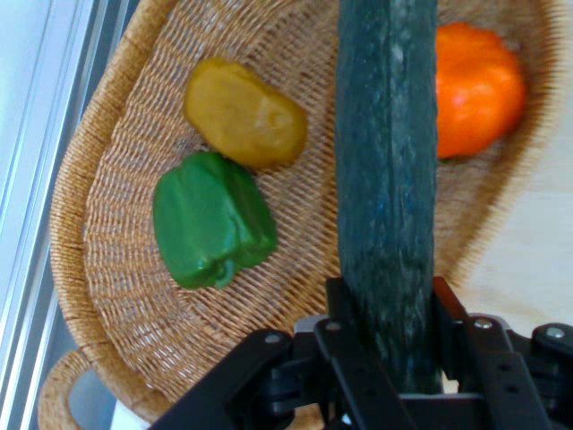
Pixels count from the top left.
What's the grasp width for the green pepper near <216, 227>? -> about 77mm
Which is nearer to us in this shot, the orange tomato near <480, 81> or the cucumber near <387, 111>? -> the cucumber
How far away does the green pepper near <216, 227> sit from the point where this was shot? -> about 332mm
